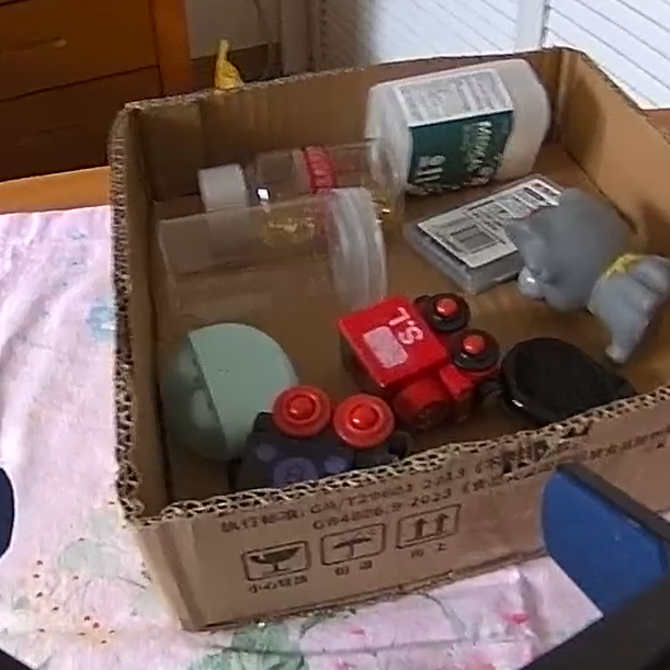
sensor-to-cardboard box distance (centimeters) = 23.7
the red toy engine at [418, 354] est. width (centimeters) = 5.1
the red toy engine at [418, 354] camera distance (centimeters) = 29.5
